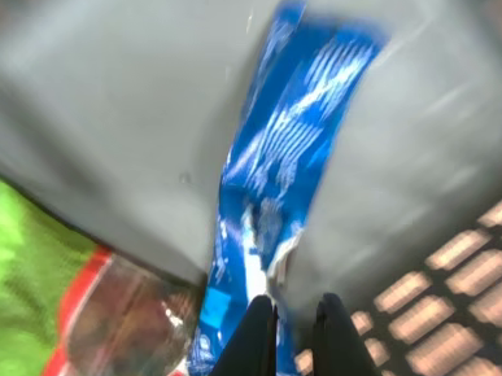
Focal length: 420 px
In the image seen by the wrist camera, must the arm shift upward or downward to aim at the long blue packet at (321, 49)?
up
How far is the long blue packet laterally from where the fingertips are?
right by 15 mm
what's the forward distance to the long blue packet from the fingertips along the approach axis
roughly 136 mm
